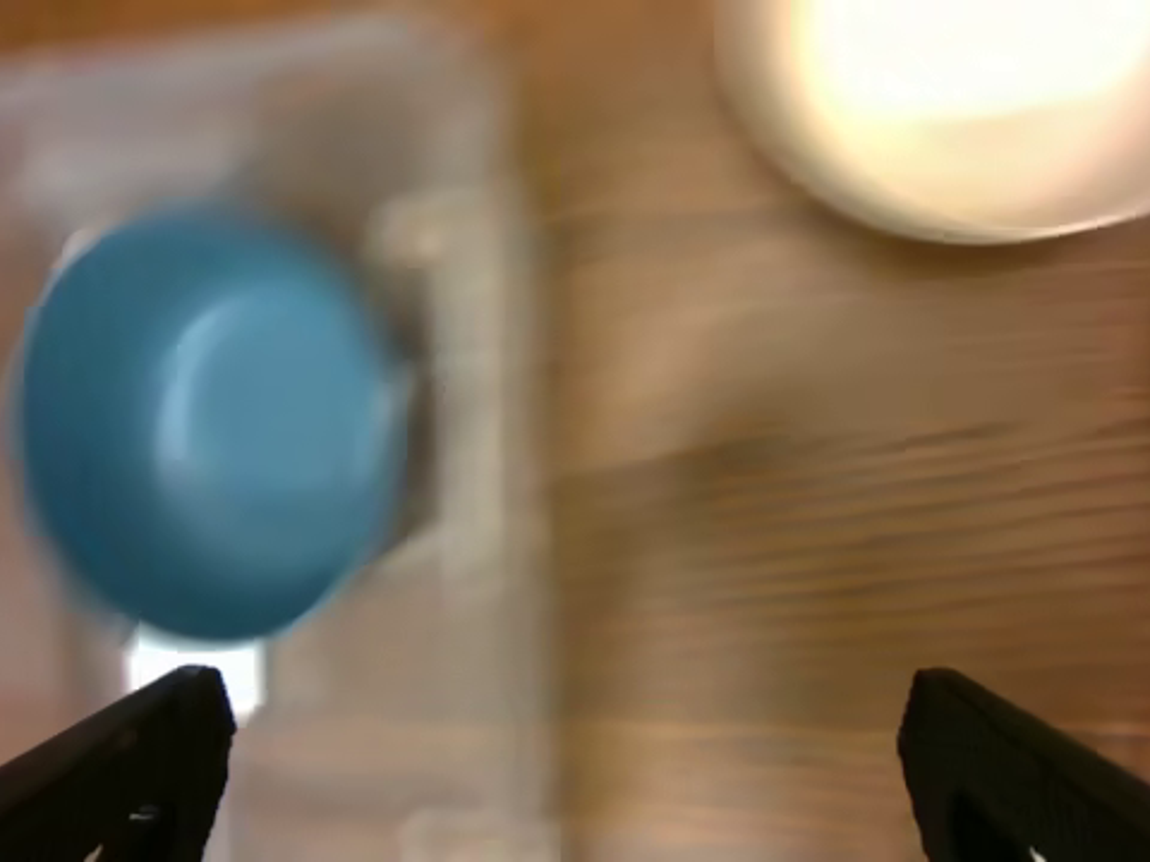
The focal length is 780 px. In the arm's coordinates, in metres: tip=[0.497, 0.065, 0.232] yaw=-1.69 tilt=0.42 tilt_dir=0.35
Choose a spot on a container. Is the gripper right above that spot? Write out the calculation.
Container: at (317, 118)
Where the gripper would land: (668, 482)
Error right in the picture ≈ -0.161 m
Error up in the picture ≈ 0.162 m
Picture right, in the arm's axes = (cos(yaw), sin(yaw)) = (cos(-1.69), sin(-1.69)) = (-0.119, -0.993)
Picture up, in the arm's axes = (-sin(yaw), cos(yaw)) = (0.993, -0.119)
Move = error right · picture right + error up · picture up = -0.161 · (-0.119, -0.993) + 0.162 · (0.993, -0.119) = (0.180, 0.141) m
New position = tip + move = (0.497, 0.065) + (0.180, 0.141) = (0.677, 0.206) m
Length of the move = √(0.180² + 0.141²) = 0.229 m
Lined up (within 0.02 m)? 0.229 ≥ 0.02, so no
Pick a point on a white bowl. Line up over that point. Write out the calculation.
White bowl: at (983, 120)
Where the gripper would land: (668, 482)
Error right in the picture ≈ 0.117 m
Error up in the picture ≈ 0.143 m
Picture right, in the arm's axes = (cos(yaw), sin(yaw)) = (cos(-1.69), sin(-1.69)) = (-0.119, -0.993)
Picture up, in the arm's axes = (-sin(yaw), cos(yaw)) = (0.993, -0.119)
Move = error right · picture right + error up · picture up = 0.117 · (-0.119, -0.993) + 0.143 · (0.993, -0.119) = (0.128, -0.133) m
New position = tip + move = (0.497, 0.065) + (0.128, -0.133) = (0.625, -0.068) m
Length of the move = √(0.128² + (-0.133)²) = 0.185 m
Lined up already (within 0.02 m)? 0.185 ≥ 0.02, so no
